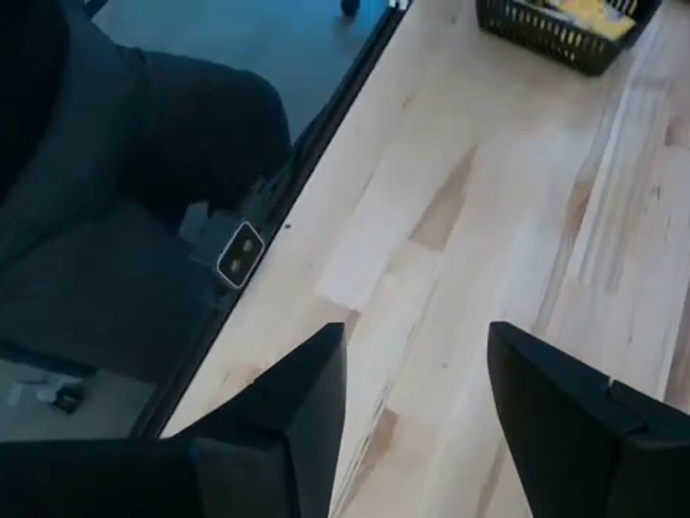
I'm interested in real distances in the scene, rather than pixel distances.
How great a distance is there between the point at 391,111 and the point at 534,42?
5.99 inches

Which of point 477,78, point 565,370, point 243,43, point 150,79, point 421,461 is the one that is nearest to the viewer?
point 565,370

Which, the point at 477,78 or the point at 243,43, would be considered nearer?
the point at 477,78

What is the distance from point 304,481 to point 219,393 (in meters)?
0.304

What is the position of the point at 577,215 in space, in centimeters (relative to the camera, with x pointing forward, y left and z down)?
(36.8, -19.1, -3.6)

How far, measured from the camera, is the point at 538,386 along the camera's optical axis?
77 mm

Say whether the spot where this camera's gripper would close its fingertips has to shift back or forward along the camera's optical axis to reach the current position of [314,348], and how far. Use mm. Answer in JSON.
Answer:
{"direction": "back", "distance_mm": 19}

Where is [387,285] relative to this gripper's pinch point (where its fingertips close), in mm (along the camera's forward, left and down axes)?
(258, -15, 2)

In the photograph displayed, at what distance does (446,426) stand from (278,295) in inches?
6.33

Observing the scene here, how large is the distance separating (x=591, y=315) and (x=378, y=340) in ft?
0.527

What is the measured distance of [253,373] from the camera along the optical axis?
1.159 ft

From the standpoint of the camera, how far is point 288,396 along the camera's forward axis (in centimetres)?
6.9

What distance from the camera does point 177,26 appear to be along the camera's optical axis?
1.728m

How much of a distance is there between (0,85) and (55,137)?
69 millimetres

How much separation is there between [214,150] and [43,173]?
0.246 metres

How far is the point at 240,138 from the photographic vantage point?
76.9 centimetres

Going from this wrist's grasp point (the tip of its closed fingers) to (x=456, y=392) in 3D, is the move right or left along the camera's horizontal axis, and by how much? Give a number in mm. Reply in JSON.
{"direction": "right", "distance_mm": 61}

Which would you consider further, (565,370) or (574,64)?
(574,64)

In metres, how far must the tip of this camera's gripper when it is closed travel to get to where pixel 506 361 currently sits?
0.021

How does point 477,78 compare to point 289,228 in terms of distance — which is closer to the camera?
point 289,228

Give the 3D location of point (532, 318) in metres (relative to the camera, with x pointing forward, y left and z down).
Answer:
(0.340, -0.141, 0.045)

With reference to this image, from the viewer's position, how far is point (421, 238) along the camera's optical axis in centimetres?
37.8

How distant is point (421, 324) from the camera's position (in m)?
0.350

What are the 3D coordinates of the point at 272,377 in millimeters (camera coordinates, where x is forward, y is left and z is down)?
(77, 12, 19)

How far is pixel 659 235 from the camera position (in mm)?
352

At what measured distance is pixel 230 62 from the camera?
1623 millimetres

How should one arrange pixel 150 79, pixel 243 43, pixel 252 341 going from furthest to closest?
pixel 243 43 > pixel 150 79 > pixel 252 341
